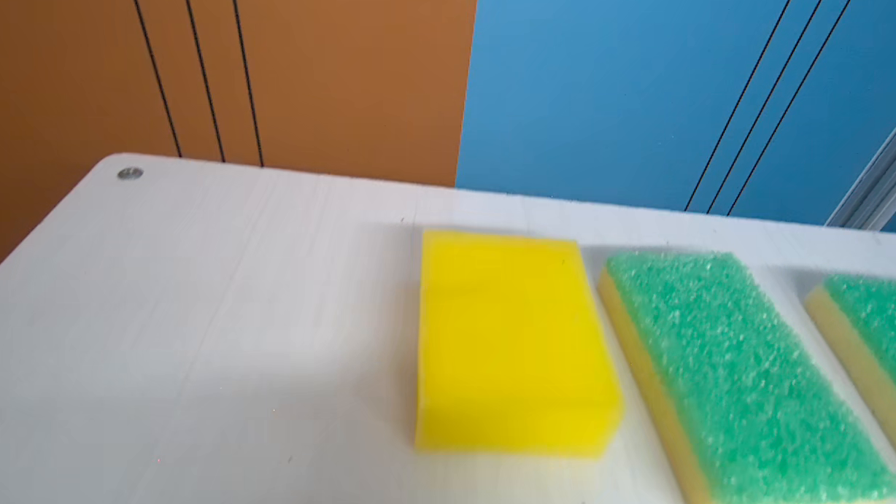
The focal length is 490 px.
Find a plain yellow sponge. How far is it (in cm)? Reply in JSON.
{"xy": [508, 346], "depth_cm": 17.6}
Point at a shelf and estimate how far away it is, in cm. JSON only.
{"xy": [157, 353], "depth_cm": 19.1}
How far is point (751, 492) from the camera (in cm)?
15.9
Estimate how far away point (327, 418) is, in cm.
18.1
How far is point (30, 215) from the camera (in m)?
0.483
